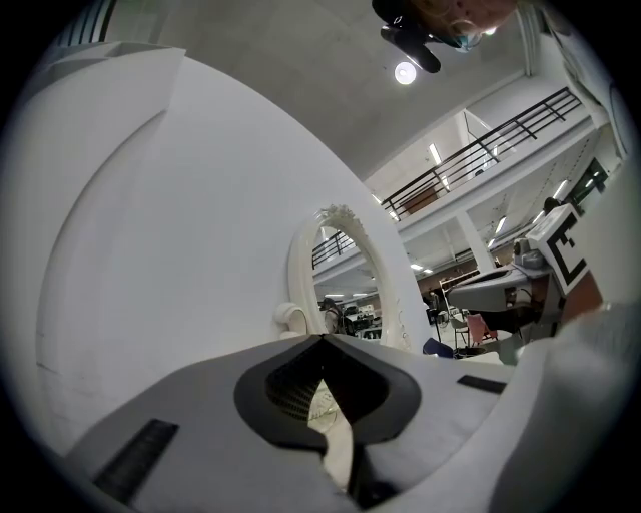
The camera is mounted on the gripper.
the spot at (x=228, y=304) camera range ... 283mm
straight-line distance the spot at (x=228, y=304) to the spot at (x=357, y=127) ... 5323mm
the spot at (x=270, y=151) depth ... 612mm
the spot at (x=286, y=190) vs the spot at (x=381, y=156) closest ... the spot at (x=286, y=190)
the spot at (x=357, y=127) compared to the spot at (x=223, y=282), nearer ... the spot at (x=223, y=282)
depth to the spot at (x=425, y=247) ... 3987mm
